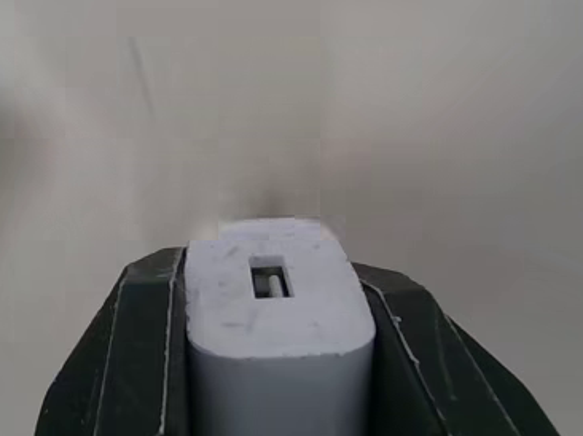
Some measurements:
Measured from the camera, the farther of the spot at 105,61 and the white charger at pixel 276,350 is the spot at 105,61.
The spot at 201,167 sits 12.0 centimeters from the camera.
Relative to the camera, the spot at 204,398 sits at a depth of 7.2 centimeters.
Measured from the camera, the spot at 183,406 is 6.4 centimeters away.
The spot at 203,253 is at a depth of 8.5 centimeters.
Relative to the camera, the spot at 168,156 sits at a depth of 11.9 centimeters.
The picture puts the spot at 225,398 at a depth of 7.1 centimeters.
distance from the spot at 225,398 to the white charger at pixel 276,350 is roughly 0.8 centimeters
